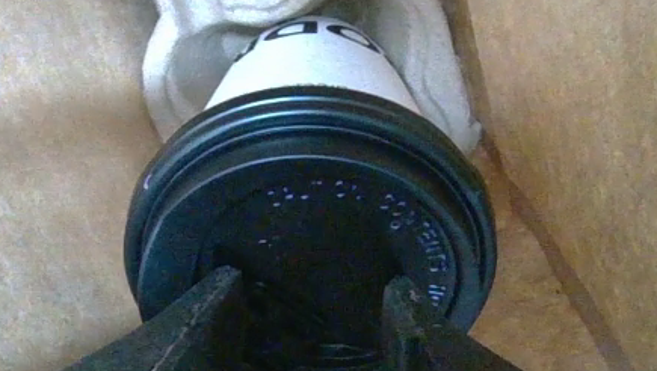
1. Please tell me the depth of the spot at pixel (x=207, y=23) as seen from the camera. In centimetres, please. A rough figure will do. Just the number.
21
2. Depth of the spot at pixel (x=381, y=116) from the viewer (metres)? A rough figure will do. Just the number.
0.14
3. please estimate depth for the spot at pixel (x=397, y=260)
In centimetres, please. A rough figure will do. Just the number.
15
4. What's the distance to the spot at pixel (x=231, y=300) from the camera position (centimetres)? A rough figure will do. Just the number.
13
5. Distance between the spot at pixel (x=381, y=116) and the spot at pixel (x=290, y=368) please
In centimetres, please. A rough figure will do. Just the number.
7
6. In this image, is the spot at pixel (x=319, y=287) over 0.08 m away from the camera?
Yes.
